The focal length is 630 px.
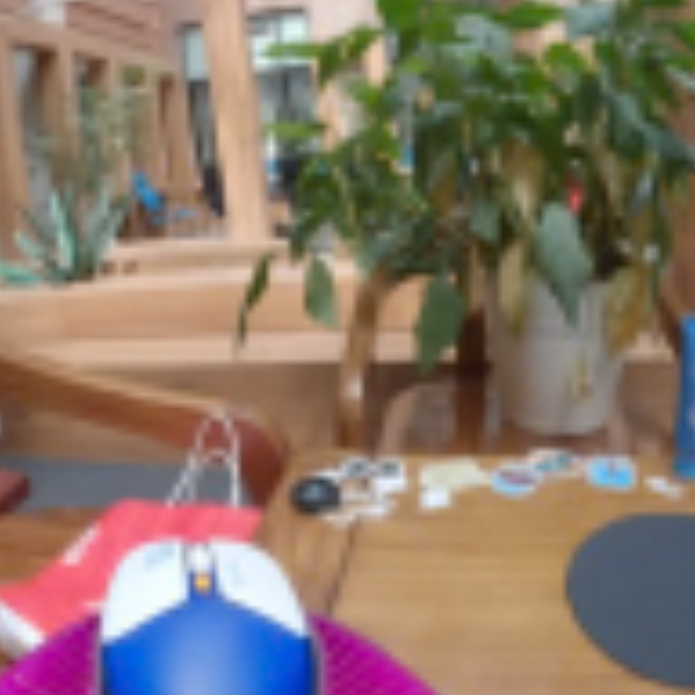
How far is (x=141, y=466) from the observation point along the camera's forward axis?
189.8cm

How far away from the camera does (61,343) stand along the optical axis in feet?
6.842

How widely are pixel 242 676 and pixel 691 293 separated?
187.0 cm

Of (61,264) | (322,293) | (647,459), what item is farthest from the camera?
(61,264)

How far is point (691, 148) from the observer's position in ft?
2.543

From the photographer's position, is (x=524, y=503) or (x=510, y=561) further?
(x=524, y=503)

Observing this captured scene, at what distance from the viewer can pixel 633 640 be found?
1.199 ft

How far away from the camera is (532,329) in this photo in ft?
3.251

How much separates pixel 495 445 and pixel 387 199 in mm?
475

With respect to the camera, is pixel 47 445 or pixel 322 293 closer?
pixel 322 293

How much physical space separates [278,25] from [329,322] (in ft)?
22.813

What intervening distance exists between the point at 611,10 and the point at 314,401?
1.218m

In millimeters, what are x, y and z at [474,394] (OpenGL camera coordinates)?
(264, -92, -1288)

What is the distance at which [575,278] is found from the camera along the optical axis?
79.7 centimetres

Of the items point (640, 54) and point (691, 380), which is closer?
point (691, 380)

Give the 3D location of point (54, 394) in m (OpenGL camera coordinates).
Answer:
(-0.412, -0.064, -0.829)

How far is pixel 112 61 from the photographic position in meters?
6.331

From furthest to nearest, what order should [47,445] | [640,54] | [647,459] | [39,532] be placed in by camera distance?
[47,445] > [640,54] > [39,532] > [647,459]

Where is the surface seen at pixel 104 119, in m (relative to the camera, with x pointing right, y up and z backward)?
(-2.191, 2.213, -5.424)

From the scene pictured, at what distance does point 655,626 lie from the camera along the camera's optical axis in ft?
1.232

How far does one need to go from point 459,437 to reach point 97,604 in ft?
2.242

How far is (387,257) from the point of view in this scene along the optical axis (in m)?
1.049

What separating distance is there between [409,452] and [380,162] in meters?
0.546
